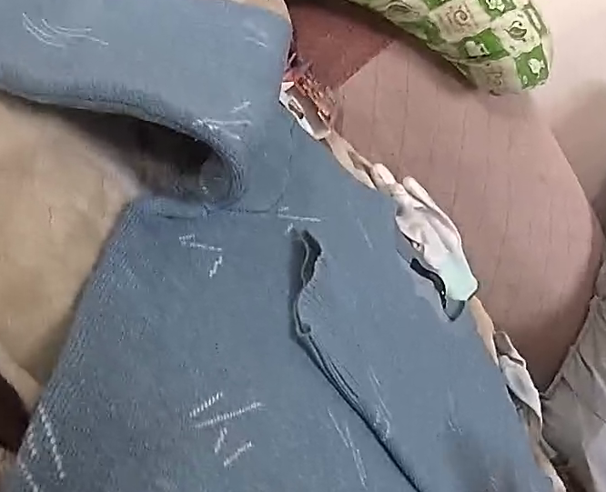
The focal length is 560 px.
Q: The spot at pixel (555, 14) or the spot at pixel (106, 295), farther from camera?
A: spot at pixel (555, 14)
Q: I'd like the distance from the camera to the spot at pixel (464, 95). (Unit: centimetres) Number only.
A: 57.9
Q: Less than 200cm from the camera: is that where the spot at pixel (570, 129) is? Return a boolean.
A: true
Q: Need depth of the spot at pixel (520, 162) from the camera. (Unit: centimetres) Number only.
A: 61.9
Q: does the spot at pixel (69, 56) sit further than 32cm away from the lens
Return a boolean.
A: false
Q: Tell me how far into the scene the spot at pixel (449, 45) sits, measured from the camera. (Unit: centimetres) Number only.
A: 51.2
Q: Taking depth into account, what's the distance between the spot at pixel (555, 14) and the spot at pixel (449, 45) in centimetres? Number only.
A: 40.1
